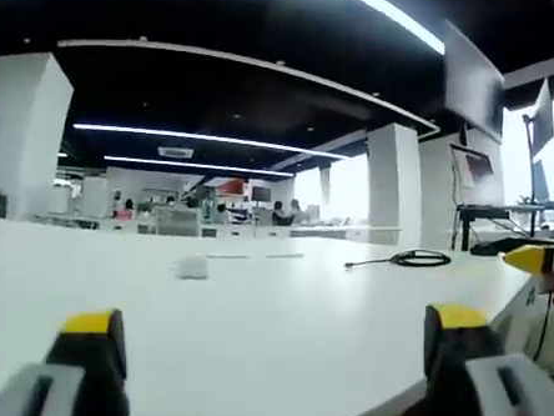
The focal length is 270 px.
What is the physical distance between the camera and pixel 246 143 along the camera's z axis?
18.186ft

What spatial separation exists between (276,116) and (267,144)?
3.946ft

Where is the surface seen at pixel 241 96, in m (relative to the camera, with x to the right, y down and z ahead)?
(-0.557, -1.738, 3.849)

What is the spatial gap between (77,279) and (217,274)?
25.3cm

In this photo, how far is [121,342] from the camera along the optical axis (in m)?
0.085

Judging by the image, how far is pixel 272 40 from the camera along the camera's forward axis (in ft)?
8.429

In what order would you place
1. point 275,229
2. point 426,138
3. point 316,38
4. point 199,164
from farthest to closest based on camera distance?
point 199,164 → point 426,138 → point 275,229 → point 316,38

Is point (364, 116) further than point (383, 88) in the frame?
Yes

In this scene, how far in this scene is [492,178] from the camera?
87.2 cm

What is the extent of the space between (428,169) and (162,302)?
18.351 feet

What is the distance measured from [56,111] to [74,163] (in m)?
3.465

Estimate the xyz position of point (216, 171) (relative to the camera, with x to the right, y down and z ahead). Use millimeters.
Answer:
(-1419, -841, 6022)

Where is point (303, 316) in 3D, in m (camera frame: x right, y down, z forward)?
(0.030, 0.119, 0.271)

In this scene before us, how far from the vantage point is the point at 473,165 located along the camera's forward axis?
84.0 centimetres

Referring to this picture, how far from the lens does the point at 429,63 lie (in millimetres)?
2703

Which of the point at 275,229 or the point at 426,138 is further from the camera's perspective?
the point at 426,138

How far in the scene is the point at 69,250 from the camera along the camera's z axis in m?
0.482

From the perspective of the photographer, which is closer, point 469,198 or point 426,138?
point 469,198

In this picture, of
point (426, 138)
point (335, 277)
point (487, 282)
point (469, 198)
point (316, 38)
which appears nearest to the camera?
point (487, 282)

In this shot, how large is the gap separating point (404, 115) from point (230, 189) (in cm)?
425.5

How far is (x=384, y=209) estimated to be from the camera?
180.58 inches

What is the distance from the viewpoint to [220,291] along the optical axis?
35.7 cm

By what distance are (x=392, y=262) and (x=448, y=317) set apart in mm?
567
